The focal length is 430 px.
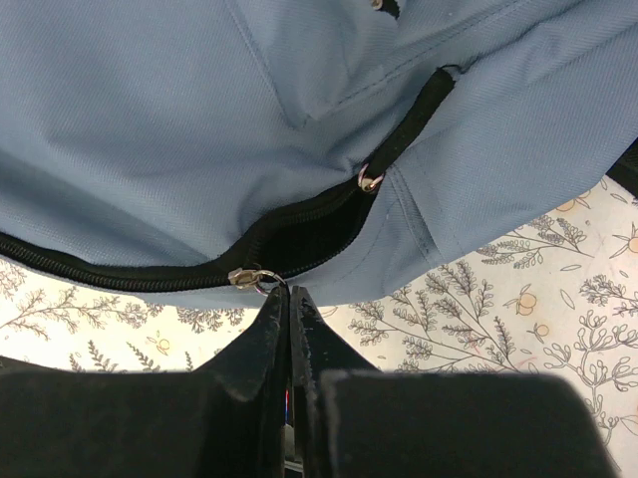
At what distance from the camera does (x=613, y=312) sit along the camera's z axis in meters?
0.257

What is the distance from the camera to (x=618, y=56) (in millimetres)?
176

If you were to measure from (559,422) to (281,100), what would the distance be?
6.27 inches

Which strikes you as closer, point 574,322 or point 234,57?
point 234,57

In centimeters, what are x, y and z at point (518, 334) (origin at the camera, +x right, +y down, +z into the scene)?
(11.9, 5.7, 26.3)

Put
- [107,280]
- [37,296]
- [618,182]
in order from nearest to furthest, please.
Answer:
1. [107,280]
2. [618,182]
3. [37,296]

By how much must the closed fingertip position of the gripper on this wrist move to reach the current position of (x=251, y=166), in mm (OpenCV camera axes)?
(-17, -48, 19)

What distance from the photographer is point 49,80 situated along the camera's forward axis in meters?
0.164

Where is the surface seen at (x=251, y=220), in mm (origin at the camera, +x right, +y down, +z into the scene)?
(-26, -7, 165)

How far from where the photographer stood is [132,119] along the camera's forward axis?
6.58 inches

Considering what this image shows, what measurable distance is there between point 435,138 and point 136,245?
0.422 ft

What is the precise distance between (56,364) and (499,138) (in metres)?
0.318

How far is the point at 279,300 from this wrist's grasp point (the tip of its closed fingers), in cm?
2.1

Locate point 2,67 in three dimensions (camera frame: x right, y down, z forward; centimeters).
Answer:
(-12.7, -6.9, 16.4)

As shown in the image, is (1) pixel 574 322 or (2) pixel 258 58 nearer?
(2) pixel 258 58

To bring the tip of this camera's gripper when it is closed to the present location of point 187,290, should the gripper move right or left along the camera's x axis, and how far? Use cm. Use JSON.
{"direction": "left", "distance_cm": 3.9}

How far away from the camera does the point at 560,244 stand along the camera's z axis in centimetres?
25.4

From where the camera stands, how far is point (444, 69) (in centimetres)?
17.2

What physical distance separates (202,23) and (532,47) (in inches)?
5.08

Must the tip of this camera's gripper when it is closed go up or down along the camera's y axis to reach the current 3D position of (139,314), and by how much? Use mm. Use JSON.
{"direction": "down", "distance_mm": 31}

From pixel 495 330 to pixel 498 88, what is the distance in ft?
0.493

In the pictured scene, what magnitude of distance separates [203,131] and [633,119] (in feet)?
0.573

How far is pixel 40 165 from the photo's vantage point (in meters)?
0.164

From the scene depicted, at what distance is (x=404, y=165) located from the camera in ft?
0.626

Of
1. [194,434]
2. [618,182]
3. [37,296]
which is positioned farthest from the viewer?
[37,296]

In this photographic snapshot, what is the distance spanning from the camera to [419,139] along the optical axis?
7.31 inches

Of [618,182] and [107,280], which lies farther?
[618,182]
